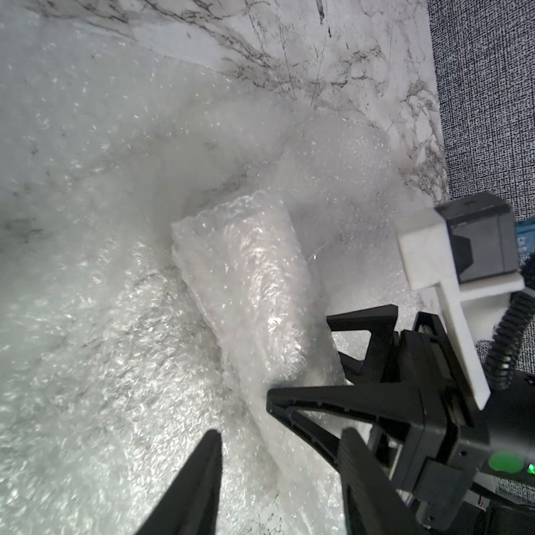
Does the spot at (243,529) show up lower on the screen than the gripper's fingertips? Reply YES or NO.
YES
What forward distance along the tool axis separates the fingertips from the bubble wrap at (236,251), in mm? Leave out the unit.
86
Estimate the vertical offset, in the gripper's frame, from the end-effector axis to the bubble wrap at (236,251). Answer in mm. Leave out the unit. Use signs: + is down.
-25
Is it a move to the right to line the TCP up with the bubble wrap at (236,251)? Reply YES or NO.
NO
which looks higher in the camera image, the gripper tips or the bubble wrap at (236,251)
the bubble wrap at (236,251)
